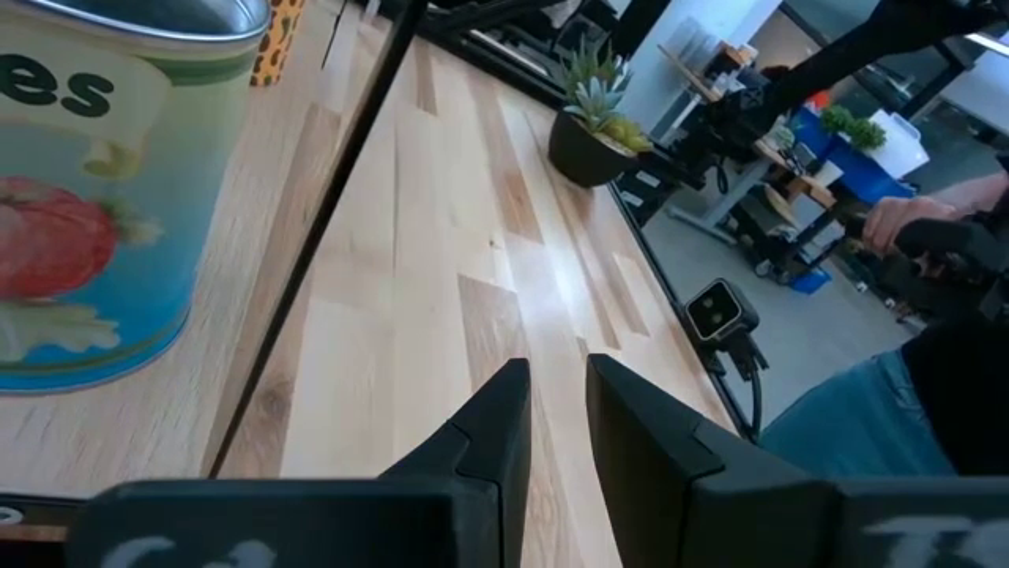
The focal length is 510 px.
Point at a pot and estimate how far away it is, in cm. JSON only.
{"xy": [587, 160], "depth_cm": 54.9}
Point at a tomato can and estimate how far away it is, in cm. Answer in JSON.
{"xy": [123, 70], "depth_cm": 8.2}
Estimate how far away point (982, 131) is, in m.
3.41
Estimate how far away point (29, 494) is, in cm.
11.3
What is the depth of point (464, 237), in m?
0.37
